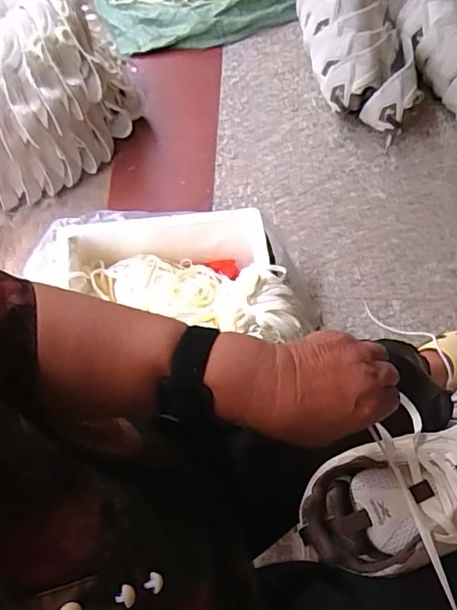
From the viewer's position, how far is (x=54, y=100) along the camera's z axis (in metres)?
1.10

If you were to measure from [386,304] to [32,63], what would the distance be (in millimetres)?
783

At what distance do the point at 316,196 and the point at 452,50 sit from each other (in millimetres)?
385

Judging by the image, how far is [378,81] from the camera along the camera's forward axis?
3.643ft

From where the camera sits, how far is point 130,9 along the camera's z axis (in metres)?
1.44

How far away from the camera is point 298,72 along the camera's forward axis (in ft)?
4.19

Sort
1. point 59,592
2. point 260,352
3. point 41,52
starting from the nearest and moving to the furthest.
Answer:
point 59,592 < point 260,352 < point 41,52

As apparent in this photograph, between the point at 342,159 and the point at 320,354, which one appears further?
the point at 342,159

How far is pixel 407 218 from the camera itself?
106.1 cm

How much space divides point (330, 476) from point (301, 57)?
1.13 meters

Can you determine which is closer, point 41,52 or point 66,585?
point 66,585

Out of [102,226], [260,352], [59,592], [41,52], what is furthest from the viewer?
[41,52]

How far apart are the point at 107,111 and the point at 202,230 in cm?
42.9

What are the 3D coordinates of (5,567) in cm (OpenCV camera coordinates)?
(-9.4, 11.4, 20.1)

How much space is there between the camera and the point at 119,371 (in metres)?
0.32

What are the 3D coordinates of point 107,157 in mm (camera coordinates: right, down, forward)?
(-245, -281, 1215)

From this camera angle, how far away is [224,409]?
316 millimetres

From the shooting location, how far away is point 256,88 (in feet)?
4.16

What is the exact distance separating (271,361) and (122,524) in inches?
5.44

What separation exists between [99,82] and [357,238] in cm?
57.5

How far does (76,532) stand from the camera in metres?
0.22

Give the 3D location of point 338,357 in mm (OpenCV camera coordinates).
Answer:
(78, 41, 334)
